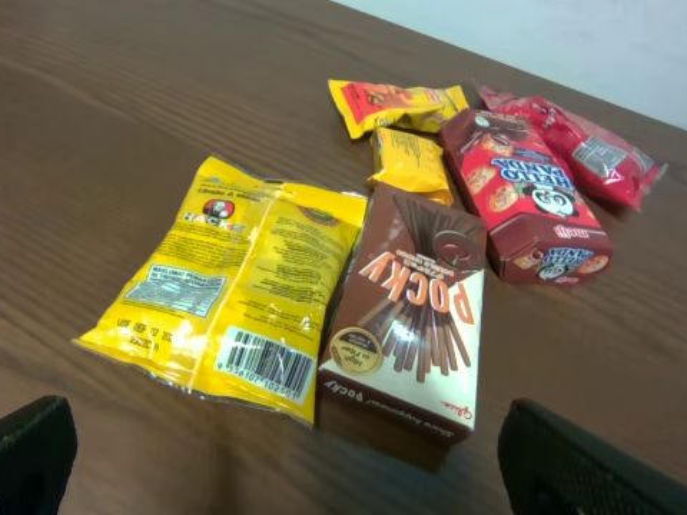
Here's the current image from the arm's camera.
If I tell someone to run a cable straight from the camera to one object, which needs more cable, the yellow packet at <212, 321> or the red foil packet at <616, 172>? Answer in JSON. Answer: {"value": "the red foil packet"}
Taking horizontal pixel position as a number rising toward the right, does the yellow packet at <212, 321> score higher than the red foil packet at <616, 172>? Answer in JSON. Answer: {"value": "no"}
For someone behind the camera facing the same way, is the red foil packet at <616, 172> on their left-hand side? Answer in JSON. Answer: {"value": "no"}
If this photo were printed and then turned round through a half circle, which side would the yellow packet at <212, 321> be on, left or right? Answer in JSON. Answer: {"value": "right"}
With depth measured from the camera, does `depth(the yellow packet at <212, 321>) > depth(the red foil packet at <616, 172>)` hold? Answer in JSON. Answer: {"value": "no"}
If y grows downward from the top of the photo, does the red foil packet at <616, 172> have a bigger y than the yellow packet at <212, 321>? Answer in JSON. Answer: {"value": "no"}
